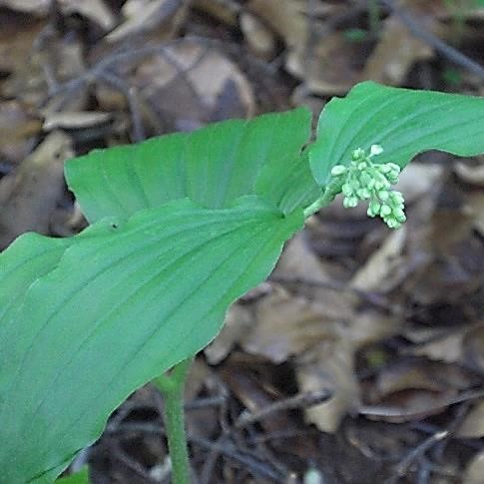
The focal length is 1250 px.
Question: Which has more distance from the camera: the flower bud cluster or the curled dry leaf at pixel x=317, y=347?
Answer: curled dry leaf

Question: Is the breadth of the curled dry leaf at pixel x=317, y=347 smaller than 11 cm? Return a boolean.
Answer: True

Question: 1 cm of clearance, enough for the flower bud cluster? Return a boolean.
Answer: False

